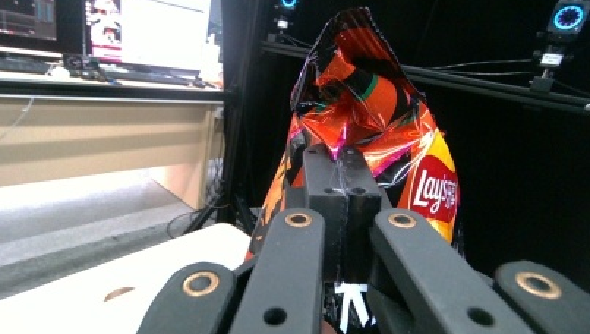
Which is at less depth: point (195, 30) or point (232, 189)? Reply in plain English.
Point (232, 189).
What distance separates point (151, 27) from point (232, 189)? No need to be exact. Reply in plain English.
Roughly 1.1 m.
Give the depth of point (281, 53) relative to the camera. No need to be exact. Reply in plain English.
Depth: 1.3 m.
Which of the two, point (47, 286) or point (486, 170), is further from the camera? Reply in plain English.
Point (486, 170) is the more distant one.
